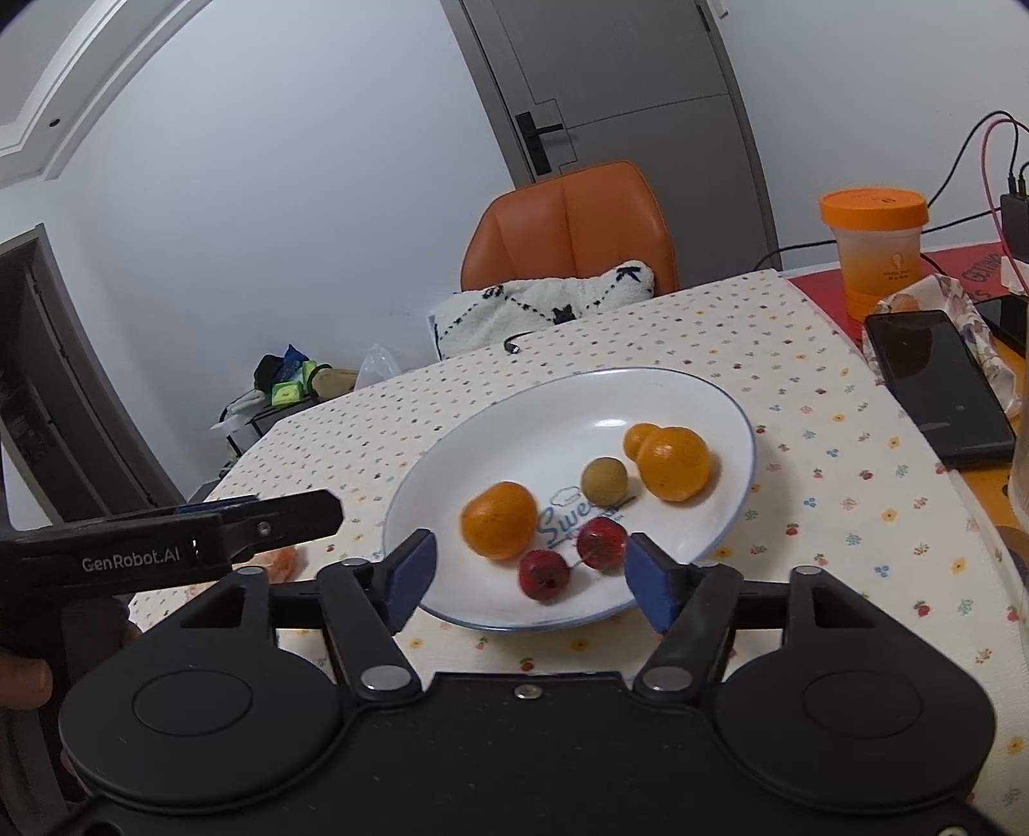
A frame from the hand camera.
<question>For moving the orange-lidded translucent plastic cup to the small olive-green round fruit near 603,481, state the direction in the image: up or down.</question>
<answer>Down</answer>
<question>If the orange-lidded translucent plastic cup were picked up and set down at the small olive-green round fruit near 603,481, which way would it have moved across the image: left or right?</question>
<answer>Left</answer>
<question>In terms of width, is the small olive-green round fruit near 603,481 smaller than 6 centimetres?</question>
<answer>Yes</answer>
<question>With respect to the orange-lidded translucent plastic cup, does the black flat phone appear down or up in the frame?</question>
<answer>Down</answer>
<question>Please say whether the large orange round citrus fruit near 498,527 appears left or right of the black flat phone in the photo.</question>
<answer>Left</answer>
<question>with the large orange round citrus fruit near 498,527 as reference, is the black flat phone up or down in the image</question>
<answer>Up</answer>
<question>The location of the large orange round citrus fruit near 498,527: how do I move the smaller orange fruit near 636,441 there, using the camera's left/right, up/down and forward/back?</question>
<answer>Left 7.5 centimetres, down 4.1 centimetres, back 3.5 centimetres</answer>
